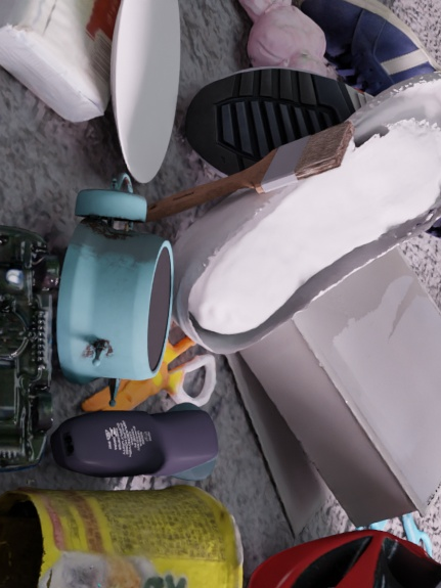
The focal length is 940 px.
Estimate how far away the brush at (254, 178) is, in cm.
53.9
